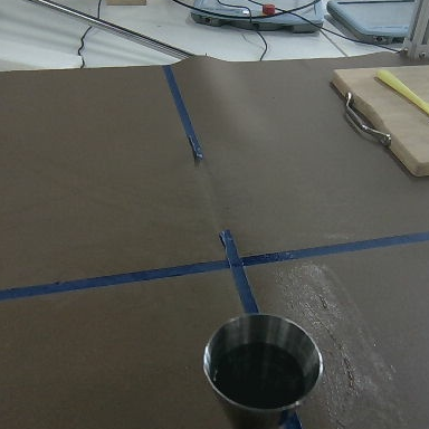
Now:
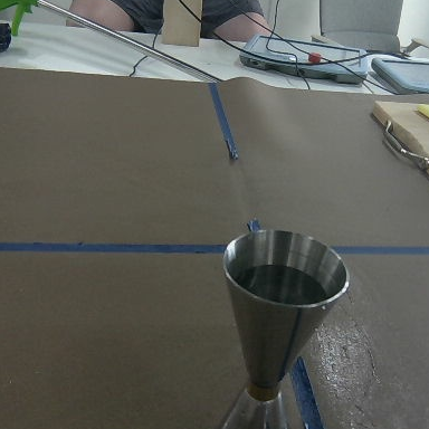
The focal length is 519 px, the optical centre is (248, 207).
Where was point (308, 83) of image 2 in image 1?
[264, 37]
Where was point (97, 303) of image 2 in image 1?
[84, 347]
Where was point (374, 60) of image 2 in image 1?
[330, 4]
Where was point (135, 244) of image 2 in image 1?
[112, 274]
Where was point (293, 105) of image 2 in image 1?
[251, 82]
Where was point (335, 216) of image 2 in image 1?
[303, 212]
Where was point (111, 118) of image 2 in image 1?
[67, 124]
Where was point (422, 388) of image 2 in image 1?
[395, 393]
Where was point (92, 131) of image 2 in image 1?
[50, 142]
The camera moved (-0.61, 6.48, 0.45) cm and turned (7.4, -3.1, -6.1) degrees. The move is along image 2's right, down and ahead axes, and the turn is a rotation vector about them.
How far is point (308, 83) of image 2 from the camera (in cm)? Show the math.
Same point in image 1: (264, 37)
Lens distortion: small
With the camera's turn undone = (264, 37) rotated by (-7.4, 3.1, 6.1) degrees = (305, 112)
Shift in y = 112 − 83 = 29 px
Pixels from centre = 112 − 207 = -95 px
Depth = (focal length × move down − pixels from centre × move ahead) / shift = (519 × 6.48 − (-95) × 0.45) / 29 = (3363.12 − (-42.75)) / 29 = 3405.87 / 29 = 117.4 cm
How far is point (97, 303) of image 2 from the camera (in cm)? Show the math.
Same point in image 1: (84, 347)
Lens distortion: small
With the camera's turn undone = (84, 347) rotated by (-7.4, 3.1, 6.1) degrees = (90, 401)
Shift in y = 401 − 303 = 98 px
Pixels from centre = 401 − 207 = 194 px
Depth = (focal length × move down − pixels from centre × move ahead) / shift = (519 × 6.48 − 194 × 0.45) / 98 = (3363.12 − 87.3) / 98 = 3275.82 / 98 = 33.4 cm
